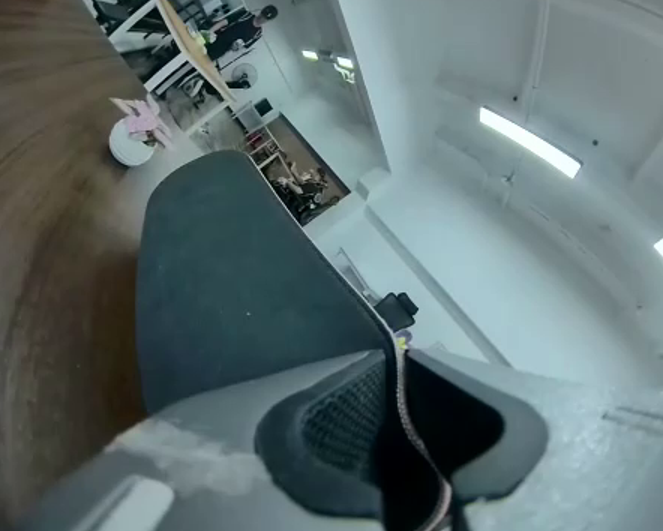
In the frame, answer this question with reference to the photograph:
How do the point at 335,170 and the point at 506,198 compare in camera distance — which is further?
the point at 335,170

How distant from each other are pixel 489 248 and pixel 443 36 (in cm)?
290.7

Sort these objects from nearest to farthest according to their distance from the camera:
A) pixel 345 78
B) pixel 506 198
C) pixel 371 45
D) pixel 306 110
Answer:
1. pixel 371 45
2. pixel 506 198
3. pixel 345 78
4. pixel 306 110

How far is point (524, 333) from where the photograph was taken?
1965mm

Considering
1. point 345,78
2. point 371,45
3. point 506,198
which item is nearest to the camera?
point 371,45

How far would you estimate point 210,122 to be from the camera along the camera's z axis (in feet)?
11.119

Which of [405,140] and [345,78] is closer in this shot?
[405,140]

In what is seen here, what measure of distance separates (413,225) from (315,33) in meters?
4.906

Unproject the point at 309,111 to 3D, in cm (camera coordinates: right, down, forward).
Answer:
(-70.4, -380.2, 498.8)

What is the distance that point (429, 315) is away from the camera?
261.9 cm

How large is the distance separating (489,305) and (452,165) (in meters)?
2.270

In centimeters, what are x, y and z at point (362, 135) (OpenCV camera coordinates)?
(54.1, -264.3, 412.9)

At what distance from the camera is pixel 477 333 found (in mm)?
2261

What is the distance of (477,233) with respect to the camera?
8.410 feet

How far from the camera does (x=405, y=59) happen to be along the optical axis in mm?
1972

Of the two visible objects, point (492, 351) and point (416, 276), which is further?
point (416, 276)

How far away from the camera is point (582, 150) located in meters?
1.182

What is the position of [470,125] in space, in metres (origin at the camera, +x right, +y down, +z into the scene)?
(1.870, -1.961, 2.378)

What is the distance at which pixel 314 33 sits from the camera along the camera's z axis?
361.6 centimetres

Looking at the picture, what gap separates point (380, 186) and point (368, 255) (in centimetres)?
113.4

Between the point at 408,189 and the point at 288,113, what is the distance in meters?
4.093

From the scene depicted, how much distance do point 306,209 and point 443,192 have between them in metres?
2.123

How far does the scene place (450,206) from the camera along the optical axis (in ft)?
9.358
